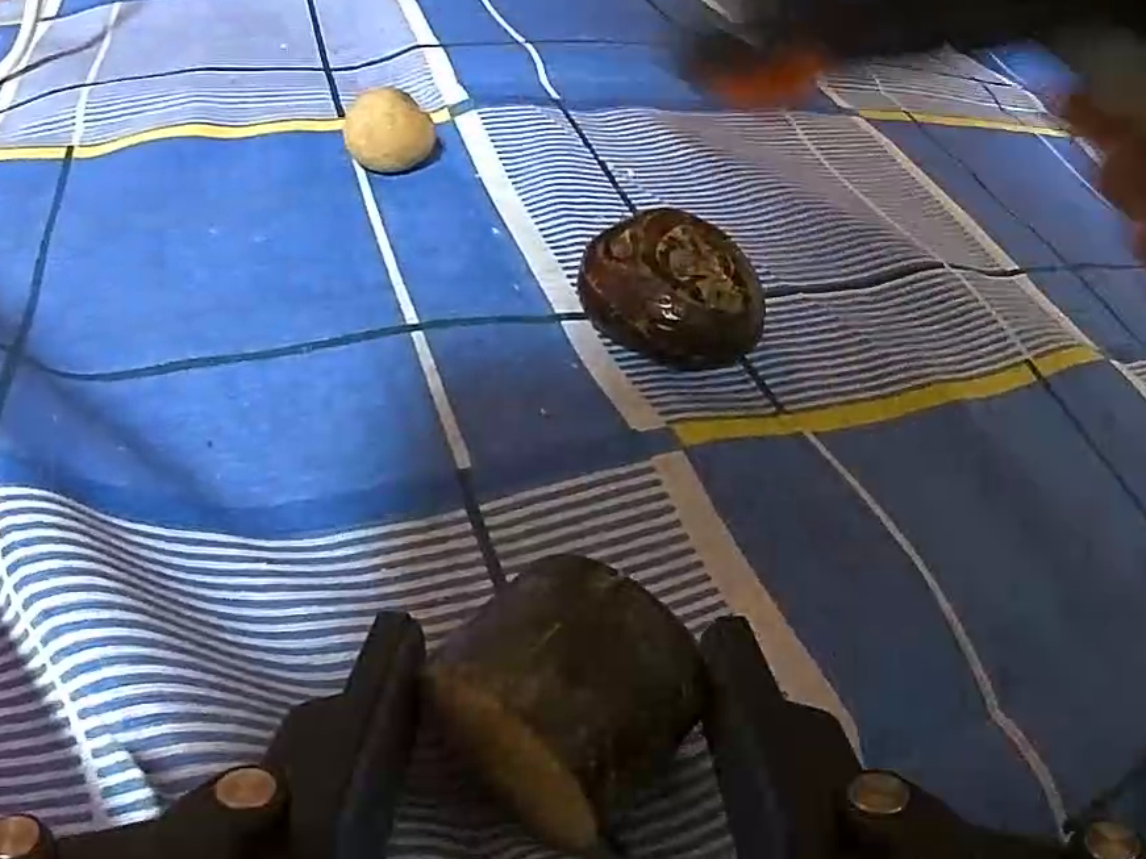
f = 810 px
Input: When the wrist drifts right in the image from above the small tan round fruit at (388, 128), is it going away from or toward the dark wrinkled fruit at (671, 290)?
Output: toward
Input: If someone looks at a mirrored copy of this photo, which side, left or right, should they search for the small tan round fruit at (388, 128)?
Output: right
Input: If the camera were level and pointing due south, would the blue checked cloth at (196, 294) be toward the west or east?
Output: east
